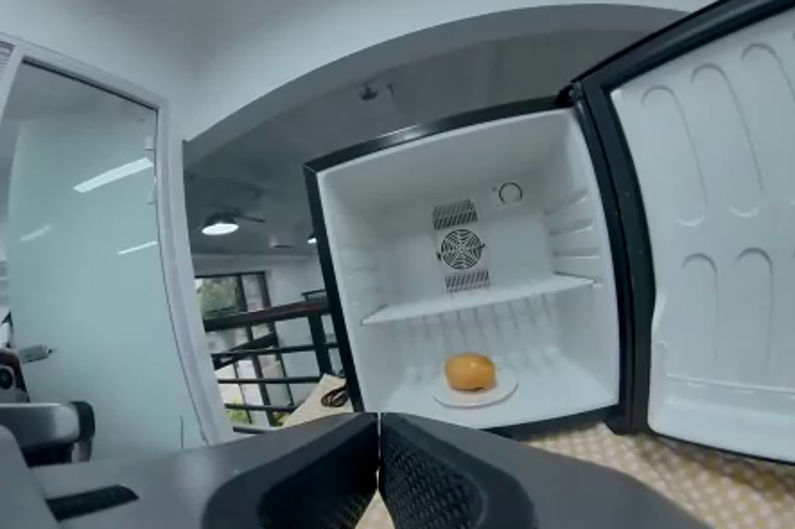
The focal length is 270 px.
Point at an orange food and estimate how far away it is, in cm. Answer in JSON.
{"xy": [467, 372], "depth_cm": 42.4}
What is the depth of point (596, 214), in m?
0.285
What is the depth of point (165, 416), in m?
1.196
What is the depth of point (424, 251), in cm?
56.1
